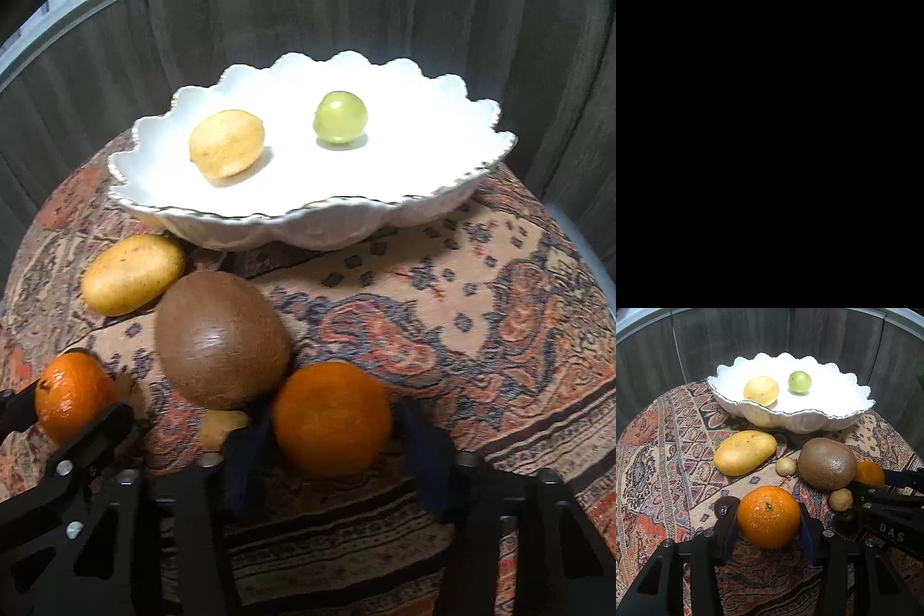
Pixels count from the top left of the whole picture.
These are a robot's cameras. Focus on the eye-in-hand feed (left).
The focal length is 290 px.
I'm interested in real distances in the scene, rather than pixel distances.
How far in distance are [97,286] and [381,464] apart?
18.3 centimetres

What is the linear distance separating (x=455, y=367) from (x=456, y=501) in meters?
0.08

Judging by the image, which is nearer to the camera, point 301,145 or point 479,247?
point 479,247

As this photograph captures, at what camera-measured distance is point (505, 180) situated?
0.20 meters

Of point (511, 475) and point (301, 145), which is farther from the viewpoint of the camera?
point (301, 145)

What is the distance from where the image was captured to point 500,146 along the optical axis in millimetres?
120

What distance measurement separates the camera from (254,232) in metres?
0.12

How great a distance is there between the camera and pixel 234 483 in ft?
0.23

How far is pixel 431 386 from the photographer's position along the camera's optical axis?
12.5 cm

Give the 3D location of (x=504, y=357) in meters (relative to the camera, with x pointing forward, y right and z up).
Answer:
(0.124, 0.101, -0.025)

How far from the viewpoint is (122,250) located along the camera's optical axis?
153 millimetres

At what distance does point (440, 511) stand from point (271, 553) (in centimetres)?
8.6

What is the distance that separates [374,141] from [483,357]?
0.20 metres

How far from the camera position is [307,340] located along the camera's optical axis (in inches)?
5.71

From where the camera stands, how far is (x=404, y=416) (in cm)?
9.8

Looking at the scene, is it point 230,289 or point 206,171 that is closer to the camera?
point 230,289

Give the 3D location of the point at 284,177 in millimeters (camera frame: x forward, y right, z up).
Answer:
(205, -20, 98)
